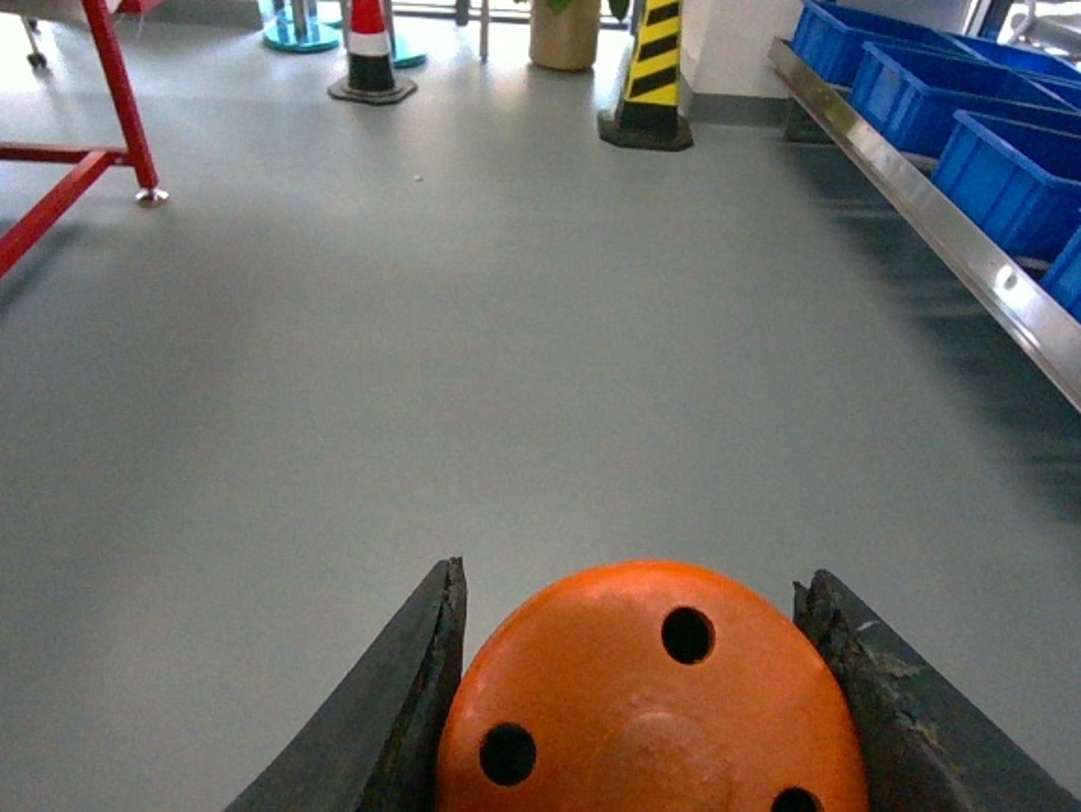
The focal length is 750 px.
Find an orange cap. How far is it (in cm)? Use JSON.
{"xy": [647, 685], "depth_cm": 7.8}
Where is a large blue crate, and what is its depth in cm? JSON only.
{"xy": [1021, 179], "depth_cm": 149.8}
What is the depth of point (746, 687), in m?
0.078
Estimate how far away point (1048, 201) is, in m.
1.455
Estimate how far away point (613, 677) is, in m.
0.077
